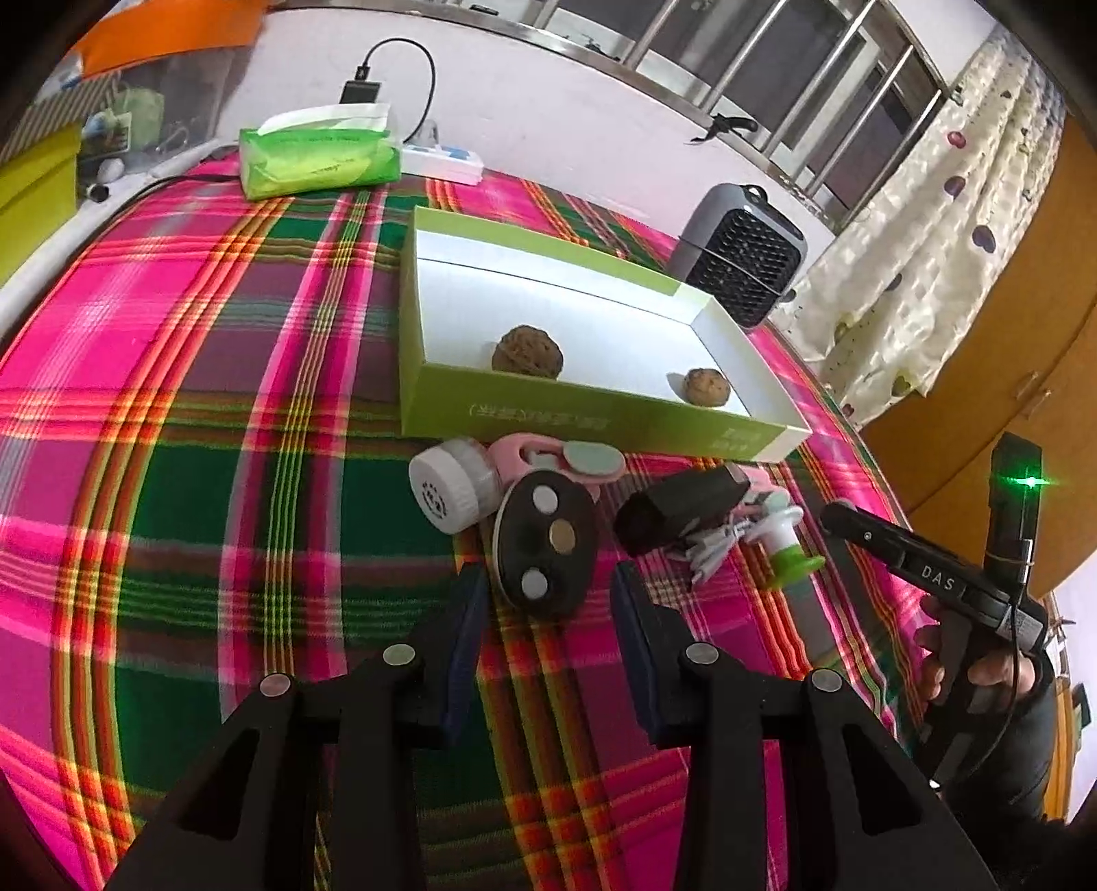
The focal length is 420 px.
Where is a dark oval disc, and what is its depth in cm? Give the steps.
Location: (545, 541)
Opposite edges: (530, 615), (559, 472)
Apparent size = √((559 - 530)² + (615 - 472)²) = 146 px
True size ≈ 4.6 cm
Distance from the camera = focal length × true size / apparent size = 420 × 4.6 / 146 = 13.2 cm
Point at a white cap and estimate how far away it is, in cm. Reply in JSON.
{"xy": [450, 489], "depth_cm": 11.7}
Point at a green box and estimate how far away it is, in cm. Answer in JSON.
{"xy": [596, 415], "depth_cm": 16.2}
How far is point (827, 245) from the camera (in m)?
0.63
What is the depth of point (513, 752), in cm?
9.9
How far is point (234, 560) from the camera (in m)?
0.10
